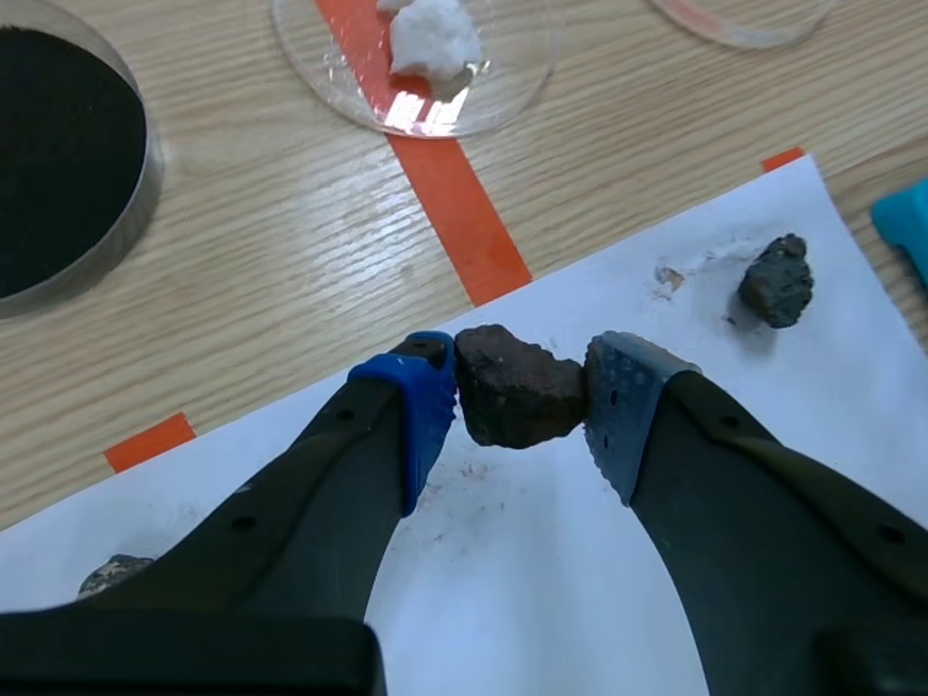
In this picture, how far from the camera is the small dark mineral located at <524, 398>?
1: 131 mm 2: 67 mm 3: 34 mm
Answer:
1
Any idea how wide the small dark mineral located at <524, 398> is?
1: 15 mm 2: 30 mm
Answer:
2
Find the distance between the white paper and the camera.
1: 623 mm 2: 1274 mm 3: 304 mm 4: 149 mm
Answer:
4
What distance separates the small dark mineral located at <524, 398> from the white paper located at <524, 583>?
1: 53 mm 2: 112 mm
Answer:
1
